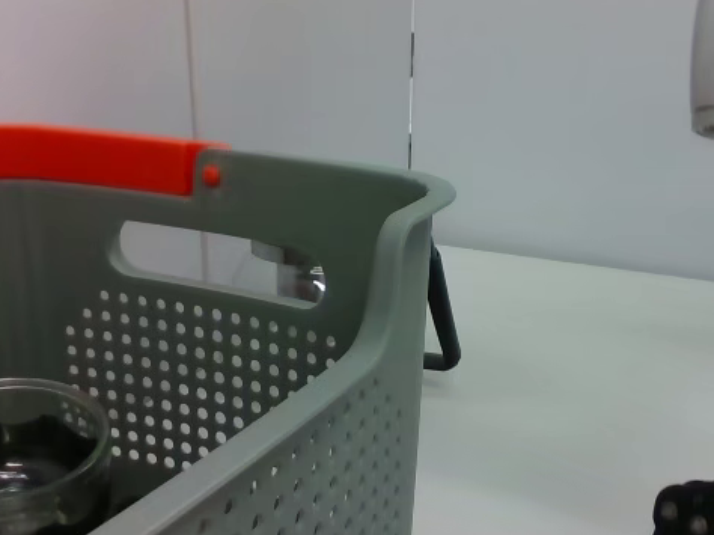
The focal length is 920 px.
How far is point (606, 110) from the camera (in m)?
0.87
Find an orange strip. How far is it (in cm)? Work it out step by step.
Location: (125, 162)
Edge pixels: (79, 183), (82, 130)
Apparent size = √((82 − 79)² + (183 − 130)²) = 53 px
Actual size ≈ 2.3 cm
Distance from the camera = focal length × actual size ÷ apparent size = 920 × 2.3 ÷ 53 = 39.9 cm
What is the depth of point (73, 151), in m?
0.41
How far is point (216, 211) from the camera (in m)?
0.40
